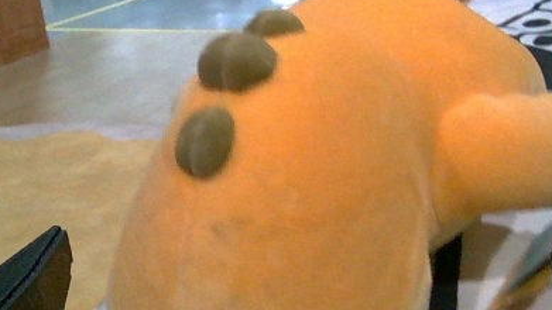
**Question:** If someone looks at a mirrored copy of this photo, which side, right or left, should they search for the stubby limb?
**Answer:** Left

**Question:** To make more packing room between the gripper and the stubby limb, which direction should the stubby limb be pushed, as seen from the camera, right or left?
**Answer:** Right

